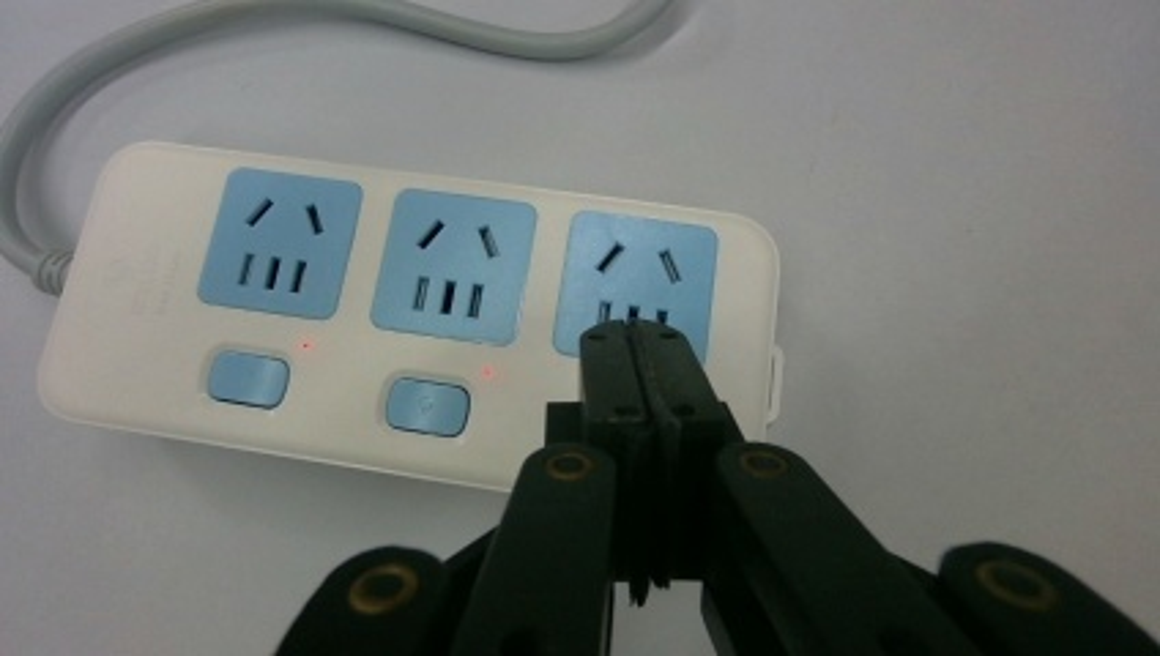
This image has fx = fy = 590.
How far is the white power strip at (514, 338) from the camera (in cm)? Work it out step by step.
Actual size: about 16.8 cm
Opposite edges: (68, 281), (779, 372)
Size in the image = sqrt((779 - 68)^2 + (372 - 281)^2) = 717 px
Depth = focal length * actual size / size in the image = 590 * 16.8 / 717 = 13.8 cm
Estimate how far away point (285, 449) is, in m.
0.13
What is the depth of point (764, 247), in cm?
13.7
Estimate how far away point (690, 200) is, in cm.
17.0
